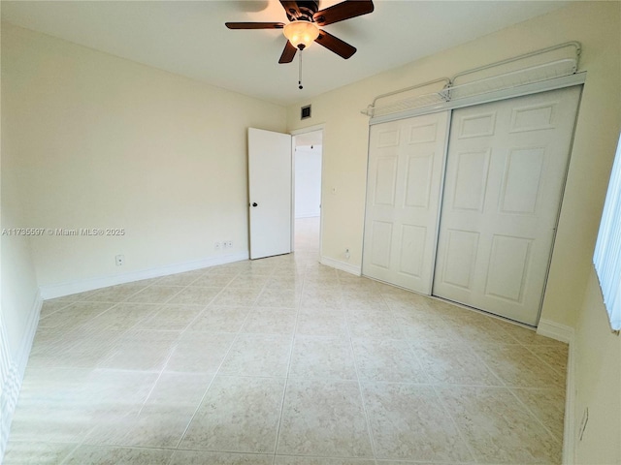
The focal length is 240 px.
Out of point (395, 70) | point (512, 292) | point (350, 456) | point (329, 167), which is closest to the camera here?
point (350, 456)

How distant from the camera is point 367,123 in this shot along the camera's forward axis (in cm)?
311

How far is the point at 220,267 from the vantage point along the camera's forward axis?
144 inches

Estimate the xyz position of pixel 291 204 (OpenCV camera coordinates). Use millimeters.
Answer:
(-345, -504, 4406)

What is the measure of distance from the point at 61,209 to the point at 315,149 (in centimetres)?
718

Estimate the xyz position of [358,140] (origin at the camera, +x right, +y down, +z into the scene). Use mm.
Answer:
(642, -1226, 3230)

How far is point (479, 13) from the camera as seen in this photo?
1.89 metres

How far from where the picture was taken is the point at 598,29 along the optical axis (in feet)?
5.53

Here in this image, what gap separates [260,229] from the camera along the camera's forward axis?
411 cm

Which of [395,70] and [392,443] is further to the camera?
[395,70]

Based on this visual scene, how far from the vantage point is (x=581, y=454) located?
927 millimetres

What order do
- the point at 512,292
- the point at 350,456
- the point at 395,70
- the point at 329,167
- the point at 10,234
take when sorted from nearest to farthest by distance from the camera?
the point at 350,456 < the point at 10,234 < the point at 512,292 < the point at 395,70 < the point at 329,167

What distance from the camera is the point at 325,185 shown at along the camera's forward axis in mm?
3721

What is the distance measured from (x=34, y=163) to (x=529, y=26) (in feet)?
15.0

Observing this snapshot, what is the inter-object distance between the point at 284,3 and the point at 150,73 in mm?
2212

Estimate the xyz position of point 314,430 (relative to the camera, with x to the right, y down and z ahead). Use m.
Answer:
(0.02, 1.01, 1.22)

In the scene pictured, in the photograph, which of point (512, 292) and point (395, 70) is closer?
point (512, 292)

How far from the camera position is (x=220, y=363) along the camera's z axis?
167 cm

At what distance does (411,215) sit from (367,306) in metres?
1.18

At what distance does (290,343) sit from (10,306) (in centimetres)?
185

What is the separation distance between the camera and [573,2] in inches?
68.5

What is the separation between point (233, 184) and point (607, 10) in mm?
3967

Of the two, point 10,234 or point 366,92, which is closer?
point 10,234
